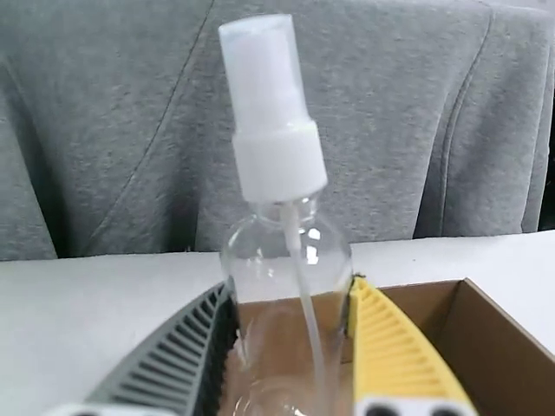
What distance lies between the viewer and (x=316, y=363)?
12.0 centimetres

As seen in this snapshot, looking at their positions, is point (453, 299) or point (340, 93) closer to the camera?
point (453, 299)

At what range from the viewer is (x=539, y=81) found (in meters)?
0.363

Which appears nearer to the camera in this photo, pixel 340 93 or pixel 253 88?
pixel 253 88

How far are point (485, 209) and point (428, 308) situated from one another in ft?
0.744

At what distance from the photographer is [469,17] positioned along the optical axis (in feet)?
1.049

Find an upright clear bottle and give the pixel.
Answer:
(260, 250)

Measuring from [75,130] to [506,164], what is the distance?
419 mm

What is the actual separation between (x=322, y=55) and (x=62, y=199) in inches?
10.85

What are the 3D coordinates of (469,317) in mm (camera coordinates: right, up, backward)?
(116, -65, -239)

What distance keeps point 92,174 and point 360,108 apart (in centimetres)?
25.0

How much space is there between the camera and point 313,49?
314 millimetres

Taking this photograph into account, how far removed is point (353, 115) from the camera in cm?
34.9

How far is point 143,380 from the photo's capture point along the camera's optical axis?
0.282 ft

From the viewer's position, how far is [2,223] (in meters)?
0.351

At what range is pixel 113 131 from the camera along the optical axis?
1.117 feet

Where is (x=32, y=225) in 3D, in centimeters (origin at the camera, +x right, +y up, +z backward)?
(-22.3, -1.4, -35.7)

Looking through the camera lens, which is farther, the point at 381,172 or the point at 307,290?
the point at 381,172
